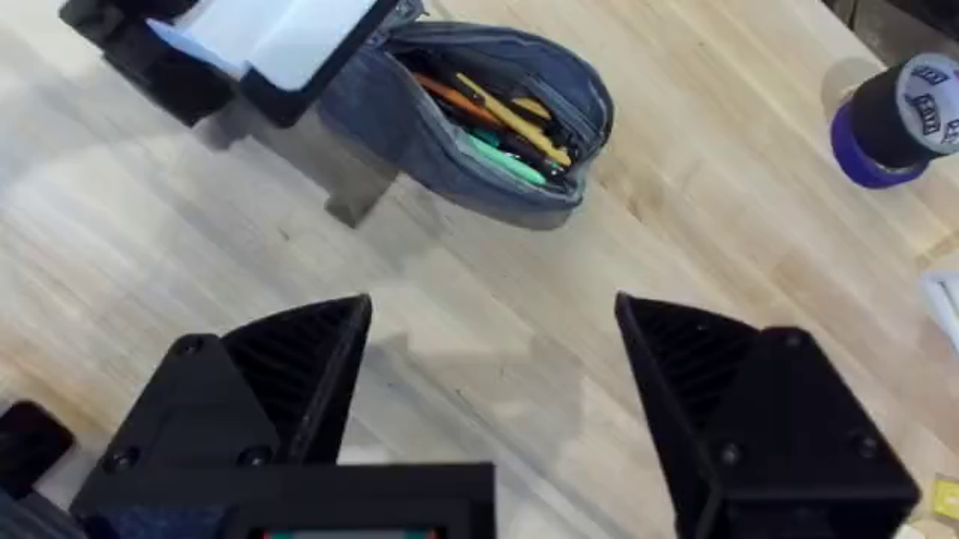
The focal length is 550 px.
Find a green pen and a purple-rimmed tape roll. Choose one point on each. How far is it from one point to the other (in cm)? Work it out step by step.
Green pen: pixel (514, 165), depth ~ 41.9 cm
Purple-rimmed tape roll: pixel (896, 120), depth ~ 47.7 cm
Offset across the image ~ 34.0 cm
Depth offset = 47.7 - 41.9 = 5.8 cm
Total distance = sqrt(offset across the image**2 + depth offset**2) = sqrt(34.0**2 + 5.8**2) = 34.5 cm
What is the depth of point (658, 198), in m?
0.497
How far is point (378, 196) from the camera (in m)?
0.445
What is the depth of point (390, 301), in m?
0.438
